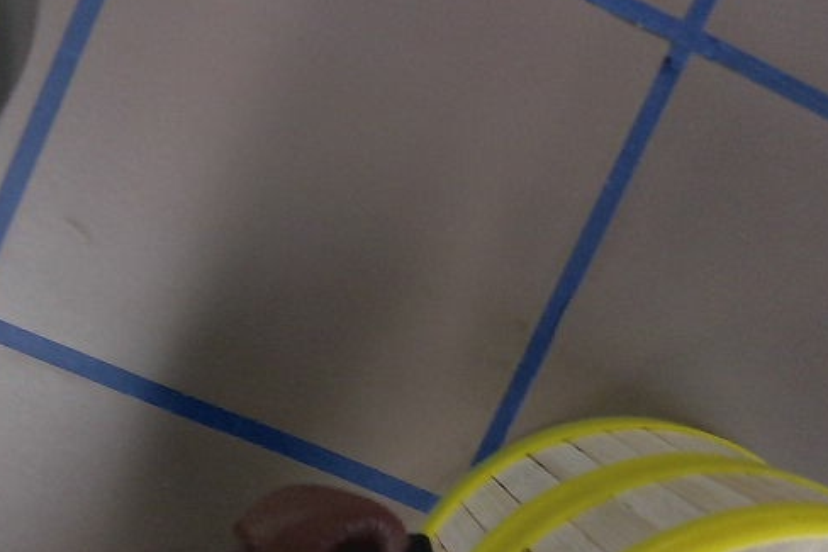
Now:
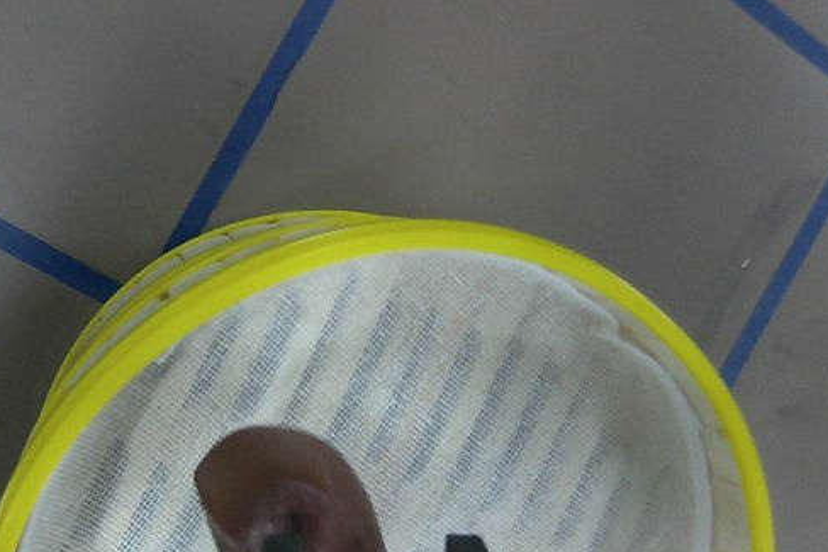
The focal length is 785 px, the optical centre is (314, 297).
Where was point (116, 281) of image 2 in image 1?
[435, 494]
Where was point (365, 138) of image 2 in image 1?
[631, 353]
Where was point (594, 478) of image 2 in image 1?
out of view
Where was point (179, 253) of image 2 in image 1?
[497, 480]
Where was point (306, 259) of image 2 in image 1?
out of view
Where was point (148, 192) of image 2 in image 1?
[456, 421]
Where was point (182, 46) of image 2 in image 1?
[475, 301]
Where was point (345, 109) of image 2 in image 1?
[612, 332]
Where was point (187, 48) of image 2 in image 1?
[479, 302]
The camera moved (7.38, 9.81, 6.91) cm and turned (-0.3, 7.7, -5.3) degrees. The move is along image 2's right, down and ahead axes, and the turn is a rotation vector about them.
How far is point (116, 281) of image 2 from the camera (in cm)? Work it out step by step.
In image 1: (435, 494)
Lens distortion: small
Corrected for the turn = (435, 494) rotated by (0.3, -7.7, 5.3) degrees = (310, 493)
Shift in y = 493 - 281 = 212 px
Pixels from centre = 493 - 297 = 196 px
Depth = (focal length × move down - pixels from centre × move ahead) / shift = (785 × 9.81 - 196 × 6.91) / 212 = (7700.85 - 1354.36) / 212 = 6346.49 / 212 = 29.9 cm
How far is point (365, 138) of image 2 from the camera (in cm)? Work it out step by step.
In image 1: (631, 353)
Lens distortion: small
Corrected for the turn = (631, 353) rotated by (0.3, -7.7, 5.3) degrees = (508, 370)
Shift in y = 370 - 138 = 232 px
Pixels from centre = 370 - 297 = 73 px
Depth = (focal length × move down - pixels from centre × move ahead) / shift = (785 × 9.81 - 73 × 6.91) / 232 = (7700.85 - 504.43) / 232 = 7196.42 / 232 = 31.0 cm
